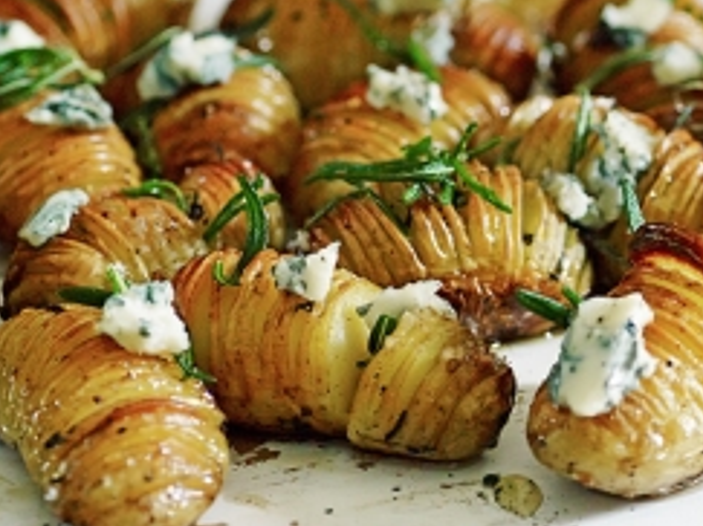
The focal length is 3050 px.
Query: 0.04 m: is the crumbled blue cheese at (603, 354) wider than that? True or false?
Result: false
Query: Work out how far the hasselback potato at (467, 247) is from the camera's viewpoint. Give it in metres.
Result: about 0.689 m
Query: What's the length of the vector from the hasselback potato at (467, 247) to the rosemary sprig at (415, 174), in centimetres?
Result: about 2.2 cm
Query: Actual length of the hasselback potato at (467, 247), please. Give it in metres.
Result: about 0.063 m
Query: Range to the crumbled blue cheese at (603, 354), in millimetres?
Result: about 629 mm
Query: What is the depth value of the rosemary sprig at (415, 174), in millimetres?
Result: about 698 mm
